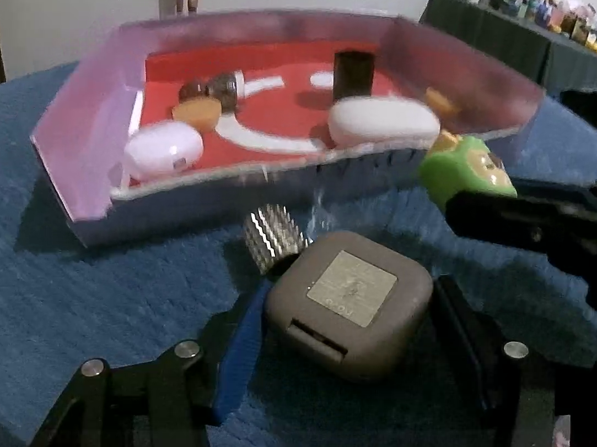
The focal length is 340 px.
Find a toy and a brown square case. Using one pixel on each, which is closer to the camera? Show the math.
Toy: pixel (463, 175), depth ~ 13.2 cm
Brown square case: pixel (350, 304), depth ~ 10.3 cm
Comparison: 10.3 < 13.2
Answer: brown square case
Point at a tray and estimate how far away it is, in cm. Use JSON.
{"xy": [88, 109], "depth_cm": 17.0}
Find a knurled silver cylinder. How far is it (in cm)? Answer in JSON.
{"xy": [275, 235], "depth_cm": 14.4}
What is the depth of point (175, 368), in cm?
6.7
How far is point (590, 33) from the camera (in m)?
1.33
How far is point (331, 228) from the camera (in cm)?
17.8
